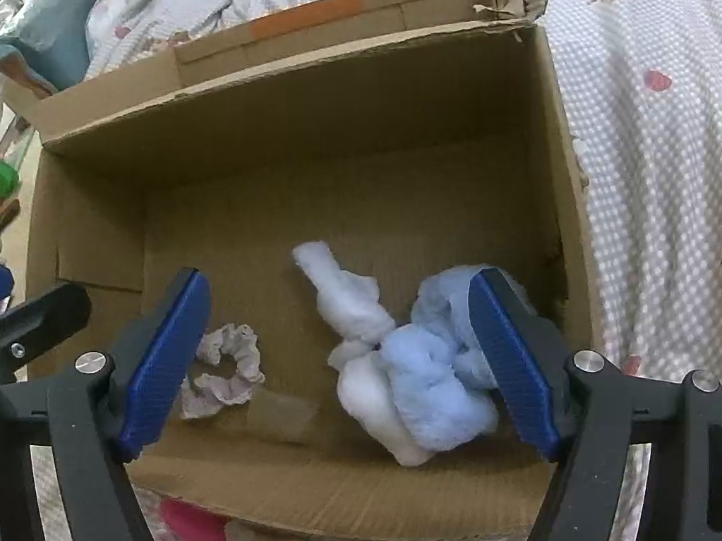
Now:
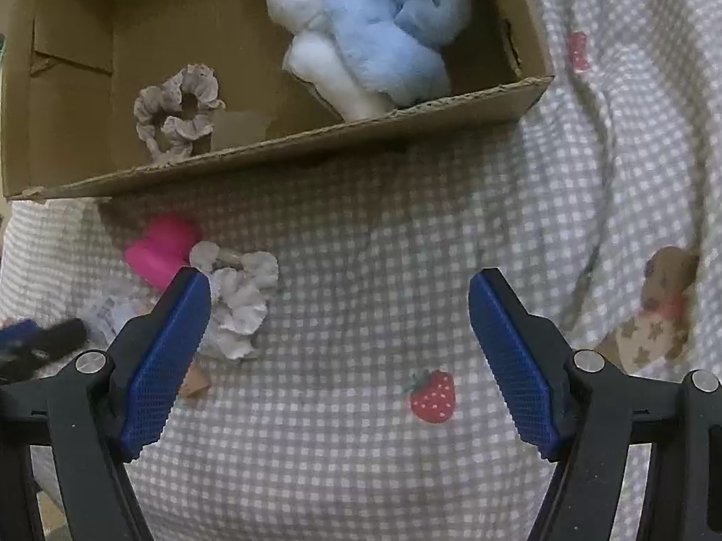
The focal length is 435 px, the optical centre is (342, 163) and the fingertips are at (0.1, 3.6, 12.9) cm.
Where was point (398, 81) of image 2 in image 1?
[449, 444]
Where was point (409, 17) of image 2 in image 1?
[470, 369]
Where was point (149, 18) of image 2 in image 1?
[184, 246]
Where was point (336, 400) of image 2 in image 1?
out of view
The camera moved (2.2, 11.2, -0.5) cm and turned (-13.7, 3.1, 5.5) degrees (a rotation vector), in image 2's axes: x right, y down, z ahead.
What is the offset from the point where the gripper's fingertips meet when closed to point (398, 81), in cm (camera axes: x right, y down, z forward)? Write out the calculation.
Same point in image 1: (449, 444)
Lens distortion: too large to triangulate
Depth ≈ 18.9 cm
Right of the camera = (x - centre x) * depth / focal length = (398 - 342) * 18.9 / 435 = 2.4 cm
Down from the camera = (y - centre y) * depth / focal length = (81 - 163) * 18.9 / 435 = -3.6 cm
Offset = (right, down, depth) - fingertips = (2.4, -3.6, 18.9) - (0.1, 3.6, 12.9) = (2.3, -7.2, 6.0) cm
Would the fingertips close on that exact spot? no
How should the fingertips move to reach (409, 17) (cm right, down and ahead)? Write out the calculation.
Same point in image 1: (470, 369)
Lens distortion: too large to triangulate
Depth ≈ 19.3 cm
Right of the camera ≈ 3.1 cm
Down from the camera ≈ -6.8 cm
Offset = (right, down, depth) - fingertips = (3.1, -6.8, 19.3) - (0.1, 3.6, 12.9) = (3.0, -10.4, 6.4) cm
Would the fingertips close on that exact spot? no
